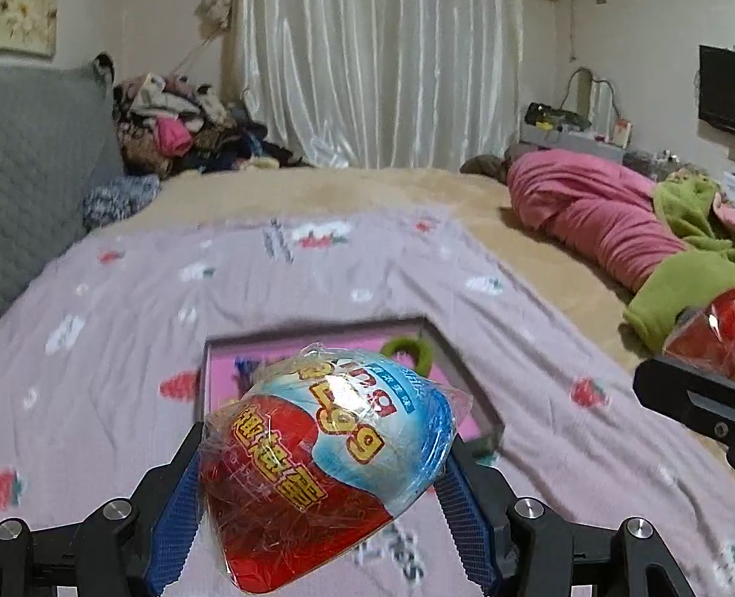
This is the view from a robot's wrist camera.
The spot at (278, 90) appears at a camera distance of 226.7 centimetres.
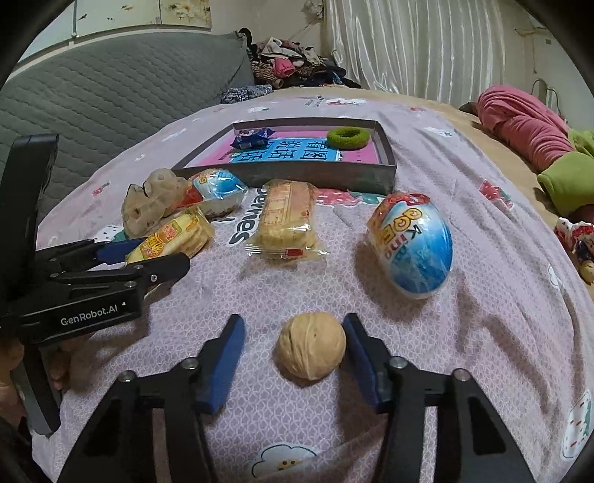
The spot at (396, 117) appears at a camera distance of 46.0 centimetres.
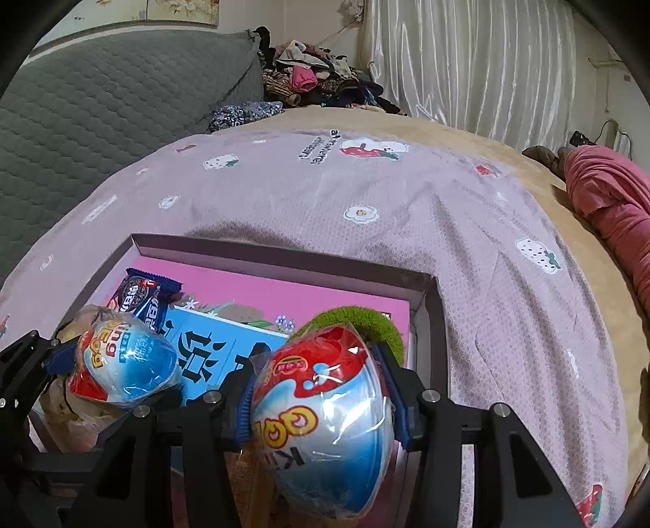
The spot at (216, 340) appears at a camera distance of 16.4 centimetres.
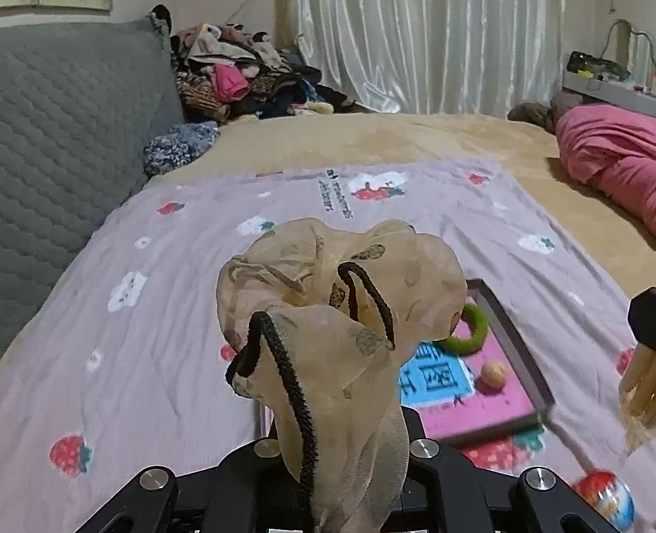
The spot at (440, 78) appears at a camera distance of 238.9 centimetres.
